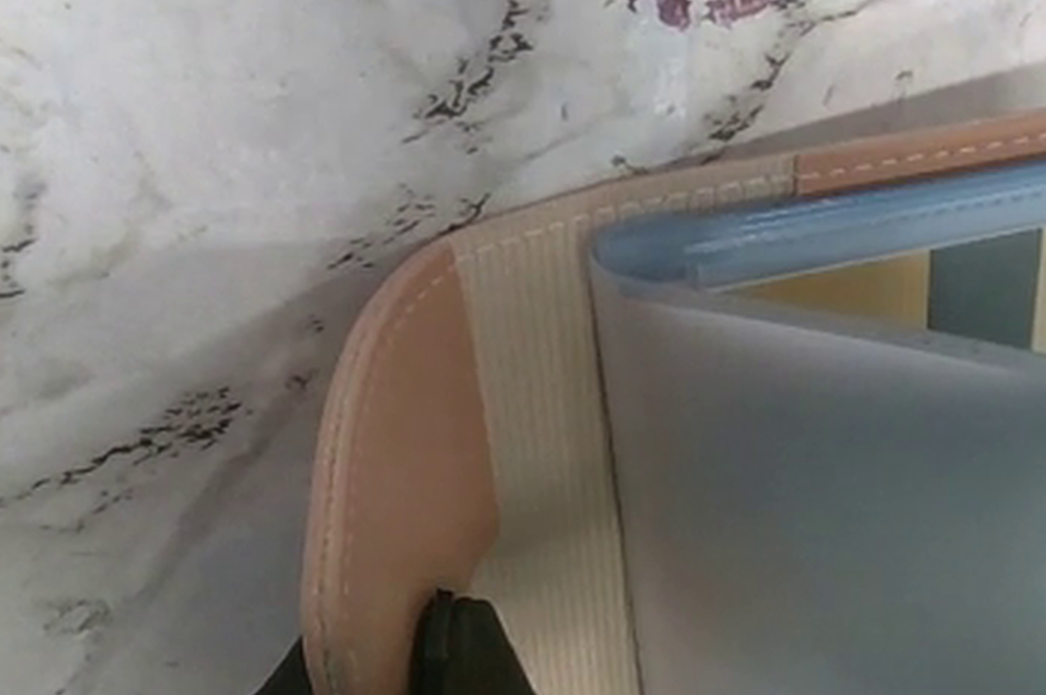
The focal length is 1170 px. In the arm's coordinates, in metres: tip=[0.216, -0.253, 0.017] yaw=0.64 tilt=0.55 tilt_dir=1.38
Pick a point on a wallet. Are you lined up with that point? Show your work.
Wallet: pixel (557, 372)
Spot straight below the gripper: (394, 600)
Error right in the image: about 0.020 m
Error up in the image: about 0.031 m
Image right, in the arm's axes = (cos(yaw), sin(yaw)) = (cos(0.64), sin(0.64)) = (0.802, 0.597)
Image up, in the arm's axes = (-sin(yaw), cos(yaw)) = (-0.597, 0.802)
Move = error right * image right + error up * image up = 0.020 * (0.802, 0.597) + 0.031 * (-0.597, 0.802) = (-0.002, 0.037) m
Target = tip + move = (0.216, -0.253) + (-0.002, 0.037) = (0.214, -0.216) m
Length of the move = sqrt((-0.002)^2 + 0.037^2) = 0.037 m
Lined up (within 0.02 m)? 0.037 >= 0.02, so no
